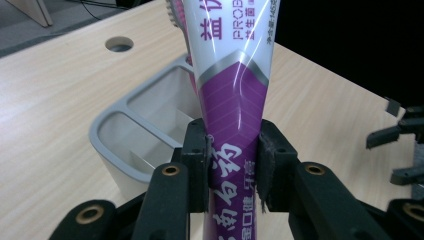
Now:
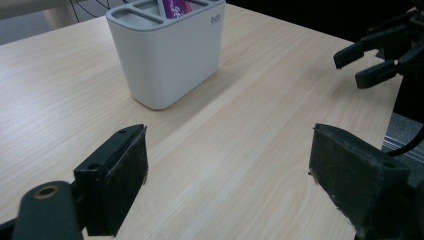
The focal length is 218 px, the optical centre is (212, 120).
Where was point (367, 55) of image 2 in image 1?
[379, 109]
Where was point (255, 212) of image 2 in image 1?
out of view
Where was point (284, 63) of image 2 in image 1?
[296, 123]
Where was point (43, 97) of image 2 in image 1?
out of view
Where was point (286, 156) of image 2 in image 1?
out of view
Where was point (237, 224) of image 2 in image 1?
out of view
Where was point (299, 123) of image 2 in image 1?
hidden
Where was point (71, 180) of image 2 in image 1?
out of view
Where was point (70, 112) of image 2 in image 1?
[34, 227]
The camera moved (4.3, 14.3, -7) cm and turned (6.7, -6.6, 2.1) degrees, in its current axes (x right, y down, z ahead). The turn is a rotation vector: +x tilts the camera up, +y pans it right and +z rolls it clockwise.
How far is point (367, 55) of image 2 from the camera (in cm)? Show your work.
In image 1: (379, 109)
Lens distortion: small
Without the rotation = (379, 109) rotated by (-6.7, 6.6, -2.1) degrees = (423, 127)
Disparity in y = 127 - 55 = 72 px
Pixels from centre = 127 - 120 = 7 px
Depth = (focal length * move down - pixels from centre * move ahead) / disparity = (218 * 14.3 - 7 * (-7)) / 72 = (3117.4 - (-49)) / 72 = 3166.4 / 72 = 44.0 cm
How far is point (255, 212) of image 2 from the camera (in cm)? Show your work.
In image 1: out of view, so can't triangulate
Depth by eye ≈ 20.2 cm
